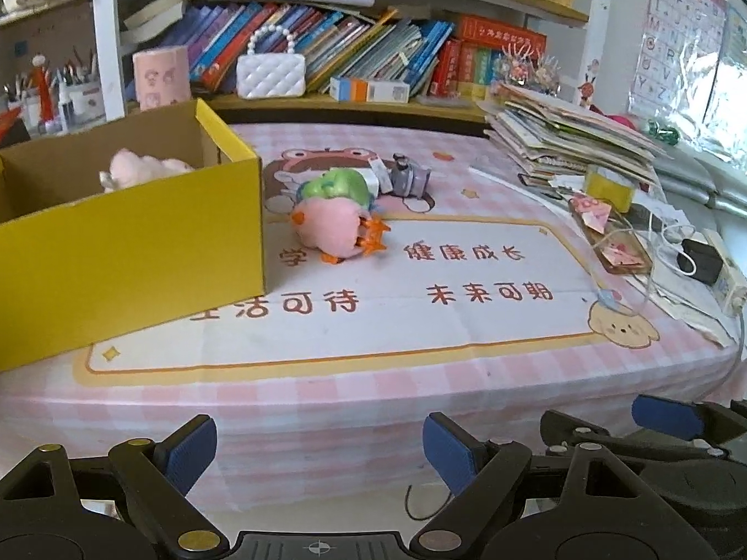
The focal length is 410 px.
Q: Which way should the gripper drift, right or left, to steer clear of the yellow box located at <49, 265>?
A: right
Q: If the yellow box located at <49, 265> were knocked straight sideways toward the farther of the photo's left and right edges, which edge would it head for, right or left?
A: right
